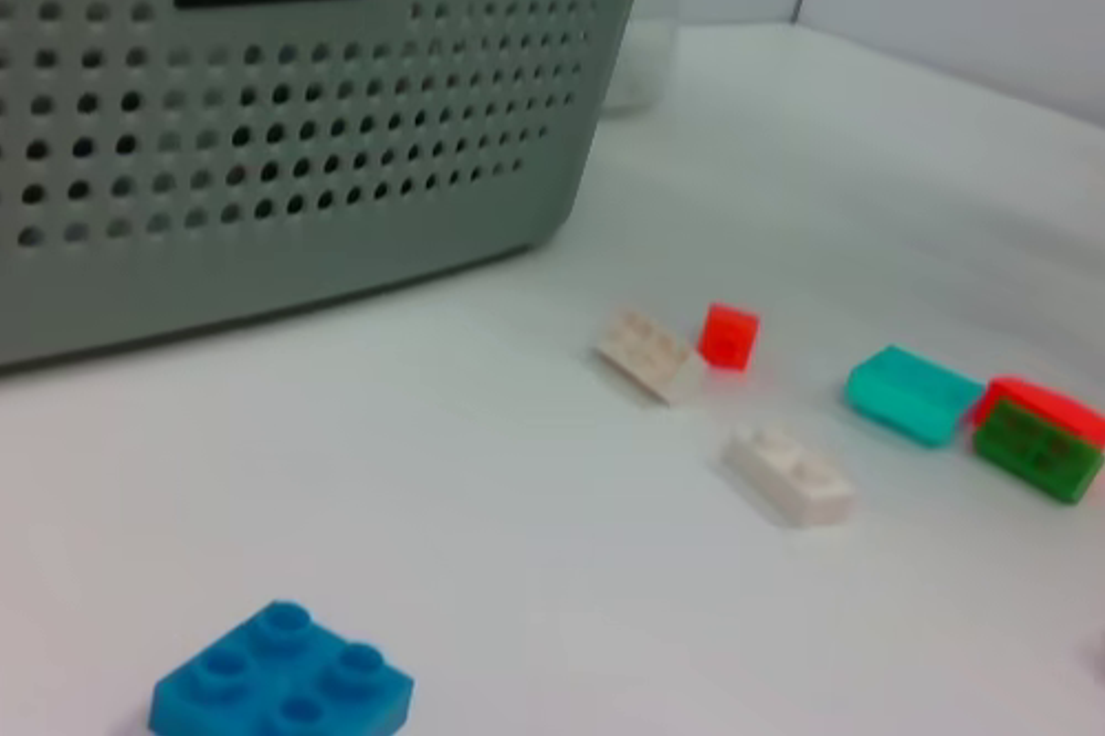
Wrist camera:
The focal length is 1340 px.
If every pixel's y were replaced by height minus y, which side would the red block seen at (730, 330) land on, right or left?
a: left
b: right
b: right

In top-left-origin pixel coordinates, is the y of the pale block seen at (787, 474) minus the y of the red block seen at (730, 330) negative or positive?
a: positive
b: negative
a: positive

